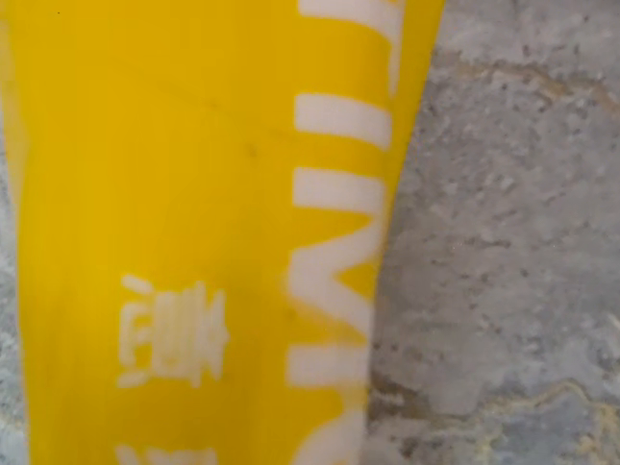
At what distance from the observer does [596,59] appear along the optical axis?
0.382ft

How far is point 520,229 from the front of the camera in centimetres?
11.8

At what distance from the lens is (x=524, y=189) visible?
4.64 inches

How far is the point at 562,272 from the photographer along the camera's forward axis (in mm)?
119

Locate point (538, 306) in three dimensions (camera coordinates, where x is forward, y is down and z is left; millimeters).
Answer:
(119, 11, -37)

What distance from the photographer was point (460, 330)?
0.392 ft

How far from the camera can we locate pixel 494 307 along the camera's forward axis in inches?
4.69

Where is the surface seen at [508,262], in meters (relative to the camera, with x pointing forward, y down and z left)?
(0.119, 0.004, -0.032)

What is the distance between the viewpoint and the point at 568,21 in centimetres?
11.6

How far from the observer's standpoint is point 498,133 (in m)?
0.117

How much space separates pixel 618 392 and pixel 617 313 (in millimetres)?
12

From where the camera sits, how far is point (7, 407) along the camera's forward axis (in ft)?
0.398

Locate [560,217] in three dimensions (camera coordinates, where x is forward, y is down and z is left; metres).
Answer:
(0.118, -0.003, -0.040)
